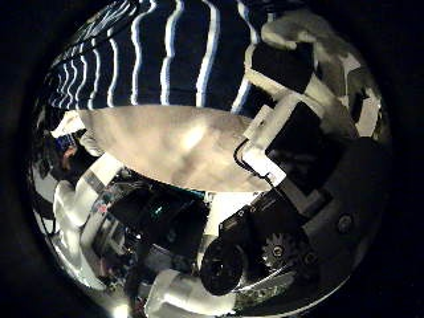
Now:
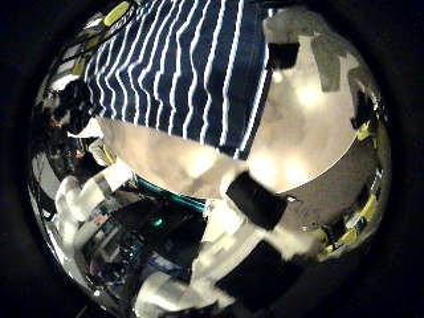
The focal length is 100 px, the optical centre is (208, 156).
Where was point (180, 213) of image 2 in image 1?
[180, 201]
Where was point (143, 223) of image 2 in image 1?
[142, 216]
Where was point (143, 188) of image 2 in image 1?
[138, 176]
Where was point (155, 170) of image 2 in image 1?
[143, 160]
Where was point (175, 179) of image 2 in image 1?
[168, 170]
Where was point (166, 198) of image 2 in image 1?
[162, 185]
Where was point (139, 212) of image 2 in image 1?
[137, 203]
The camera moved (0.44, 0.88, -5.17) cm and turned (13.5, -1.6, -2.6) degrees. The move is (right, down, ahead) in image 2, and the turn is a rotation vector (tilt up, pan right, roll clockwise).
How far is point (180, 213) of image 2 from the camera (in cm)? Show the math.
Match in image 1: (180, 201)
Lens distortion: too large to triangulate
Estimated depth ≈ 35.6 cm
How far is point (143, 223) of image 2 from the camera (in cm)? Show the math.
Match in image 1: (142, 216)
Lens distortion: too large to triangulate
Estimated depth ≈ 25.1 cm
